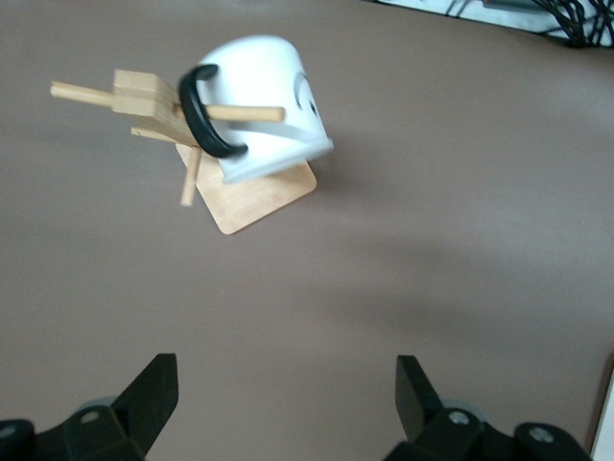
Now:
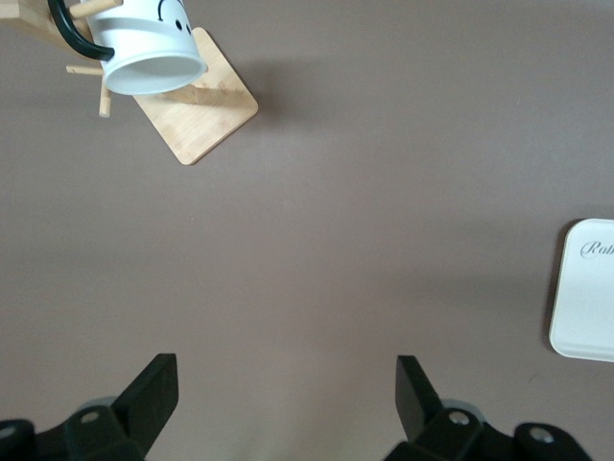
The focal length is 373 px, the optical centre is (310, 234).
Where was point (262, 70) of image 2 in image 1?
hidden
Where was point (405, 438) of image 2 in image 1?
on the gripper
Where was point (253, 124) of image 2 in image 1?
[308, 199]
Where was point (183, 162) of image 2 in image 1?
[224, 231]
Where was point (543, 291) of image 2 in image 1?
[588, 411]
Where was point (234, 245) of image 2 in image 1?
[267, 327]
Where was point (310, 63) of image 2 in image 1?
[378, 148]
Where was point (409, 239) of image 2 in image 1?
[457, 342]
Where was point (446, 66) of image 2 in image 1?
[515, 173]
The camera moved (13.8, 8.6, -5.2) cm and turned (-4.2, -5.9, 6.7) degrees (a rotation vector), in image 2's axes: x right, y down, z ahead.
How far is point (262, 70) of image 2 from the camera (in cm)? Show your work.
In image 1: hidden, so can't triangulate
Depth ~ 58.7 cm
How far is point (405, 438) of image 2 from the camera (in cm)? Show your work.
In image 1: it moves with the camera, so can't triangulate
Depth ~ 64.5 cm
